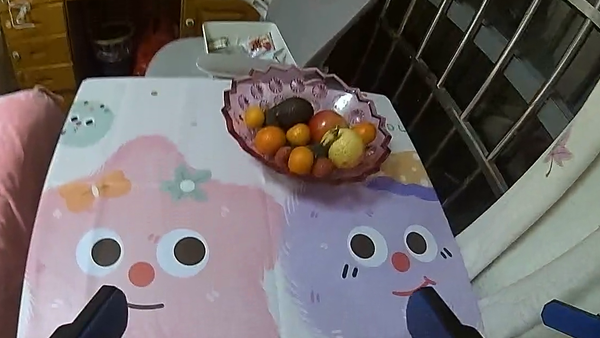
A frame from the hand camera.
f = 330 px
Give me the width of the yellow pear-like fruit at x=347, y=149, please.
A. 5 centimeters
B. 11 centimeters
A.
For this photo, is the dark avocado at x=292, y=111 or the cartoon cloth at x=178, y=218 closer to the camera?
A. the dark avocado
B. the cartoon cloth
B.
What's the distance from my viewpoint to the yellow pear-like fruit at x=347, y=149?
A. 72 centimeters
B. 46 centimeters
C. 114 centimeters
B.
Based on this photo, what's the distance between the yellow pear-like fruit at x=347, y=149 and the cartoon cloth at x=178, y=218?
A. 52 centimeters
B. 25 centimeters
B.
